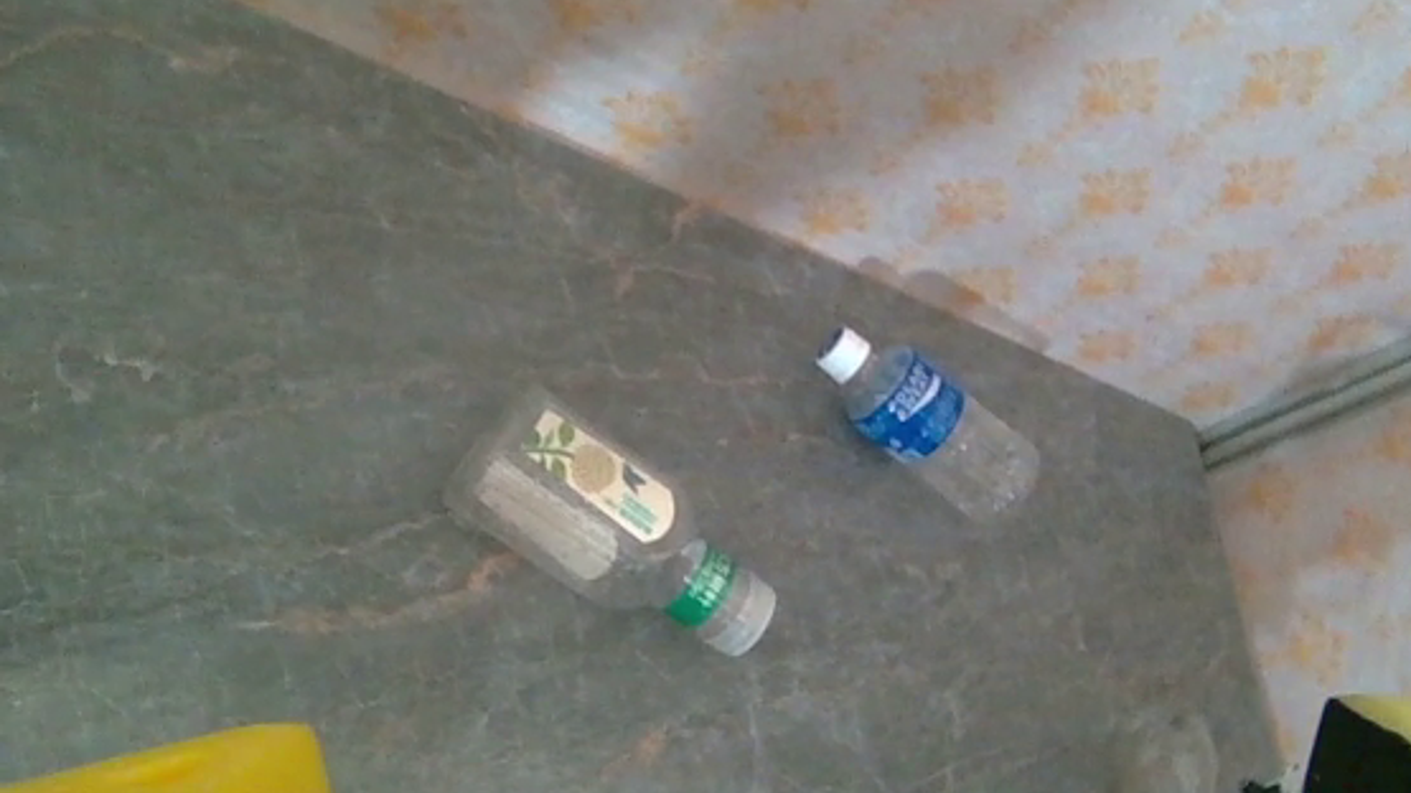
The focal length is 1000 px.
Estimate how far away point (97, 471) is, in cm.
38.6
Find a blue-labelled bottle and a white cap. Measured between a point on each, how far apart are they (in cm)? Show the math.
Blue-labelled bottle: at (906, 402), depth ~ 61.2 cm
White cap: at (845, 357), depth ~ 61.6 cm
Gap across the image ~ 4.6 cm
Depth gap = 61.6 - 61.2 = 0.4 cm
Distance = sqrt(gap across the image**2 + depth gap**2) = sqrt(4.6**2 + 0.4**2) = 4.6 cm
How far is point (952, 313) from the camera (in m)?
0.778
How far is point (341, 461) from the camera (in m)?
0.445
